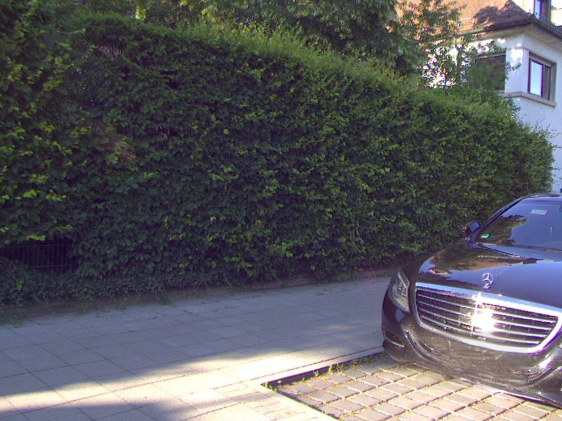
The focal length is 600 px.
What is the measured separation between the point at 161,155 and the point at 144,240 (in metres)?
0.90

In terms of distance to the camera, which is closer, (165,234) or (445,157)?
(165,234)

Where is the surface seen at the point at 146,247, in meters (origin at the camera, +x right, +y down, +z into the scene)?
(-1.49, 0.40, 6.48)

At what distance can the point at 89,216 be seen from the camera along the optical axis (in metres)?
5.84

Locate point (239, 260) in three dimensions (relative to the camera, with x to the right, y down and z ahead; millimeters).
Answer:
(-513, 584, 7243)

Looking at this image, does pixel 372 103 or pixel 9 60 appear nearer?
pixel 9 60

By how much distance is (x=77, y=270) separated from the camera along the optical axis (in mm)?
5827

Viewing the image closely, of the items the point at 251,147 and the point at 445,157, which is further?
the point at 445,157

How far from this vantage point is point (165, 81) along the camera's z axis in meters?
6.51

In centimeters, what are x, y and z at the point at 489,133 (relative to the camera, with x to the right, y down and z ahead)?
(380, -137, 1133)

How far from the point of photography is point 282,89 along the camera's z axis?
7.31 meters

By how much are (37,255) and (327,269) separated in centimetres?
412

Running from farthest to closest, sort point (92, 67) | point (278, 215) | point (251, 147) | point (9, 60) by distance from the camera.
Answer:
point (278, 215) > point (251, 147) > point (92, 67) > point (9, 60)

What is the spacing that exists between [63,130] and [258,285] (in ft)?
10.8

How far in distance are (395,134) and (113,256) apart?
4.75m

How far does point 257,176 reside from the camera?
23.5 feet

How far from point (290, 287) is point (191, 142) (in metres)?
2.44

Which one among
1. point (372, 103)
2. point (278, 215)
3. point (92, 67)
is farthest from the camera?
point (372, 103)

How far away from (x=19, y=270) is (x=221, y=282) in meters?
2.49

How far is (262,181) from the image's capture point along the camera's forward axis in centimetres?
719

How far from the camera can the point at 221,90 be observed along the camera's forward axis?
6680 millimetres

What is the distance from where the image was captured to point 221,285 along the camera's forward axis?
7.30 metres

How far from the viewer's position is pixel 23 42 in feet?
16.9
